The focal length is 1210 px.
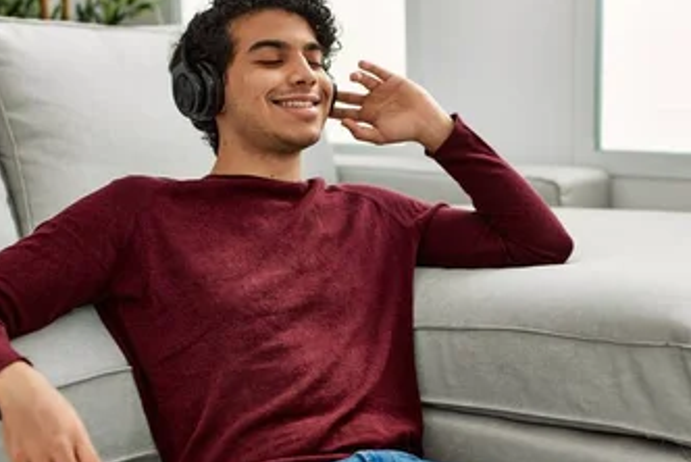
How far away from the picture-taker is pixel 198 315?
155 cm

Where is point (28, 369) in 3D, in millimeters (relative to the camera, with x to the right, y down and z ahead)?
(-356, 156, 1379)

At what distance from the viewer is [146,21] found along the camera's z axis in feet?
14.0

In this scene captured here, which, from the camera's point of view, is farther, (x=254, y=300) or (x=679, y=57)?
(x=679, y=57)

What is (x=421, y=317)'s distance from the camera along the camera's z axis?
1746mm

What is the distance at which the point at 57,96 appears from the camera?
2224 mm

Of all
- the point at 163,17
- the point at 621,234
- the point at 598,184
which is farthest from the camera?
the point at 163,17

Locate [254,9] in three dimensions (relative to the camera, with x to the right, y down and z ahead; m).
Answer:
(-0.12, -0.31, 1.70)

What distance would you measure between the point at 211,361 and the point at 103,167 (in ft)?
2.52

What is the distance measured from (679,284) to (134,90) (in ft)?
3.78

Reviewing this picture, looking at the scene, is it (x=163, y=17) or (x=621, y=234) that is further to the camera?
(x=163, y=17)

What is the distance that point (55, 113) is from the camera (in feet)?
7.23

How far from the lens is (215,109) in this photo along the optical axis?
66.8 inches

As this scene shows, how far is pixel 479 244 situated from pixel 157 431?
54 cm

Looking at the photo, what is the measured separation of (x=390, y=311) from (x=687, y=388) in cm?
42

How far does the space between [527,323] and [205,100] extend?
0.54m

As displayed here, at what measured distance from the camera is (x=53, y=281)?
155 centimetres

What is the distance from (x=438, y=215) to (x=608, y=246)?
13.5 inches

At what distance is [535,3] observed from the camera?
3239 millimetres

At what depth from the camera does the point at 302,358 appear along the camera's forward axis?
152 cm

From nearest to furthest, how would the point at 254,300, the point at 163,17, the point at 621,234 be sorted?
the point at 254,300, the point at 621,234, the point at 163,17

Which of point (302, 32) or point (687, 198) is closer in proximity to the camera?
point (302, 32)

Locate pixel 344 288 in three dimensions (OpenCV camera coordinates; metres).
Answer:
(0.00, 0.08, 1.62)
